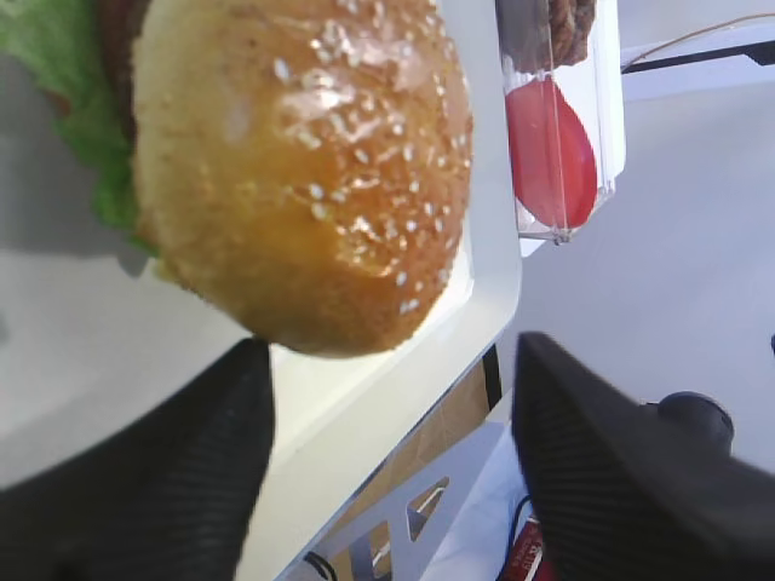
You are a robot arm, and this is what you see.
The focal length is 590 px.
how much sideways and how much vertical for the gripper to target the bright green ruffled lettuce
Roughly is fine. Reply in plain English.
Needs 6 centimetres left and 7 centimetres up to point at the bright green ruffled lettuce.
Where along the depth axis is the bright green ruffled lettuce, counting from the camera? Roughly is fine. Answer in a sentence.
It's about 11 centimetres away.
